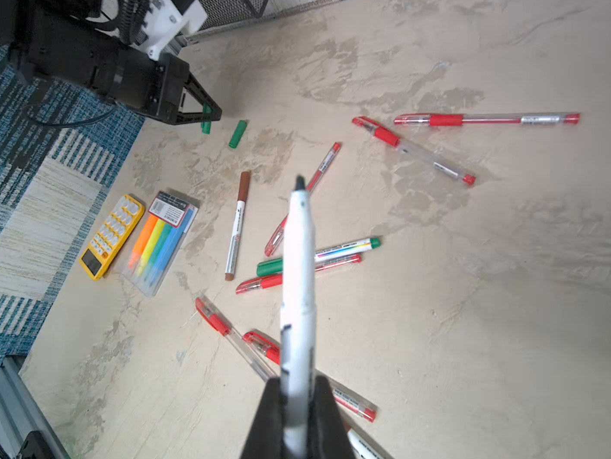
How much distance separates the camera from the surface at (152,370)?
0.369 metres

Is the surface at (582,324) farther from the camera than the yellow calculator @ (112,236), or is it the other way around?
The yellow calculator @ (112,236)

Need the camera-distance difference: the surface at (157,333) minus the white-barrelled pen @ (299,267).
0.314 metres

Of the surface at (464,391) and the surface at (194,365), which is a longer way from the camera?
The surface at (194,365)

